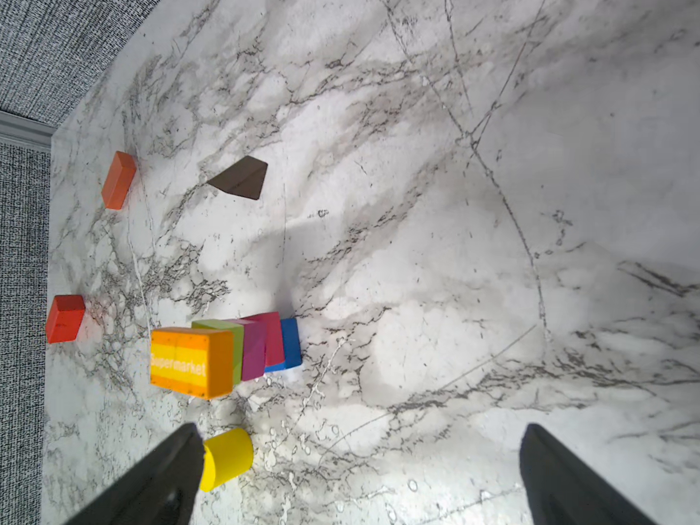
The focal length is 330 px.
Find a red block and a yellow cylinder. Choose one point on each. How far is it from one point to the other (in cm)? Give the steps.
Red block: pixel (65, 316), depth: about 45.0 cm
Yellow cylinder: pixel (228, 448), depth: about 23.1 cm
Gap in the image plane: about 31.8 cm
Depth gap = 45.0 - 23.1 = 21.9 cm
Total distance = sqrt(gap in the image plane^2 + depth gap^2) = sqrt(31.8^2 + 21.9^2) = 38.6 cm
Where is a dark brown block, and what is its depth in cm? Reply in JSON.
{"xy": [241, 180], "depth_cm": 23.8}
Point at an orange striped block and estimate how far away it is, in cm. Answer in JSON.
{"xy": [192, 355], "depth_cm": 15.7}
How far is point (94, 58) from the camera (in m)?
0.494
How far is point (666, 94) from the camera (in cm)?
12.1
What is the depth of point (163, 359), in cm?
17.3
